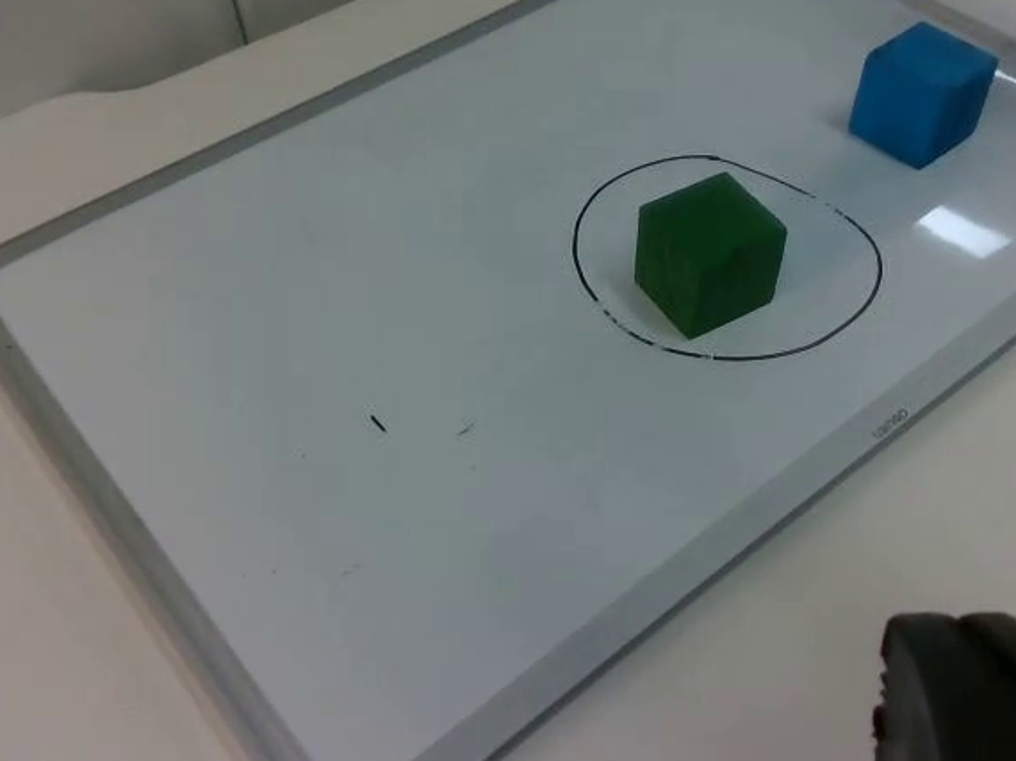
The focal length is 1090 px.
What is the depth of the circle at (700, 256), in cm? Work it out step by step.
True size ~ 15.8 cm
Edge pixels: (580, 213), (863, 315)
Size in the image = sqrt((863 - 580)**2 + (315 - 213)**2) = 301 px
Depth = focal length * true size / size in the image = 1090 * 15.8 / 301 = 57.2 cm
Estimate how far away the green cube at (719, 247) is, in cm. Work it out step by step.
True size ~ 7.4 cm
Edge pixels: (639, 286), (777, 221)
Size in the image = sqrt((777 - 639)**2 + (286 - 221)**2) = 153 px
Depth = focal length * true size / size in the image = 1090 * 7.4 / 153 = 52.7 cm
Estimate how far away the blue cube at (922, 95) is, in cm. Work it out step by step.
True size ~ 7.1 cm
Edge pixels: (865, 68), (978, 122)
Size in the image = sqrt((978 - 865)**2 + (122 - 68)**2) = 125 px
Depth = focal length * true size / size in the image = 1090 * 7.1 / 125 = 61.9 cm
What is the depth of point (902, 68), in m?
0.580
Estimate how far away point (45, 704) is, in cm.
41.9
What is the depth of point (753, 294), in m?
0.527
